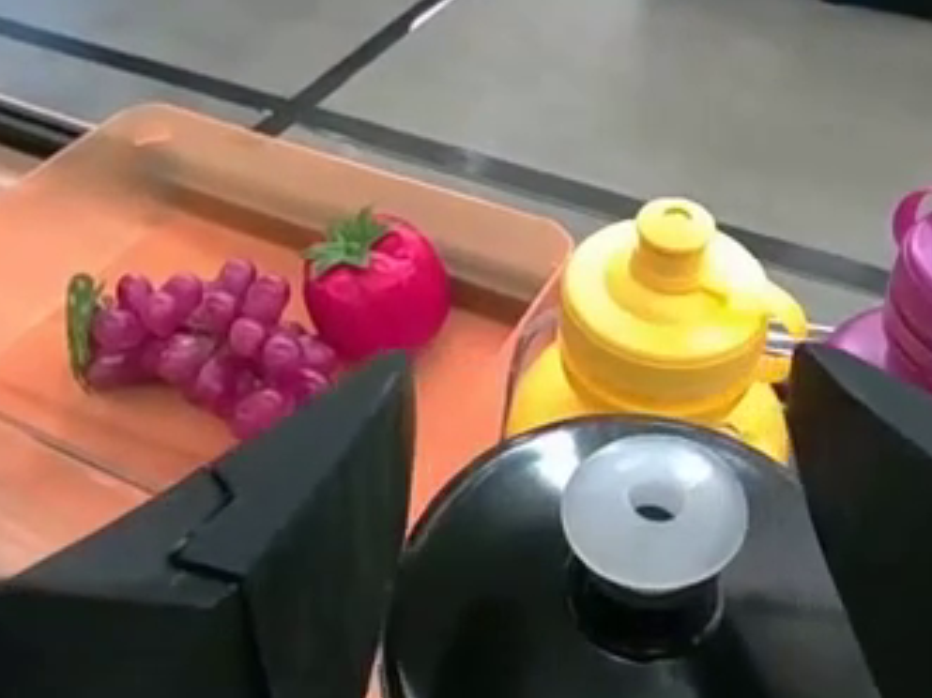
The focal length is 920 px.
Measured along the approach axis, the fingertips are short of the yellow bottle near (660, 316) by 8 cm.
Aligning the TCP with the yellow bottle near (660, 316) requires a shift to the right.
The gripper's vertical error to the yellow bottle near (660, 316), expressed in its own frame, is 3 cm down.
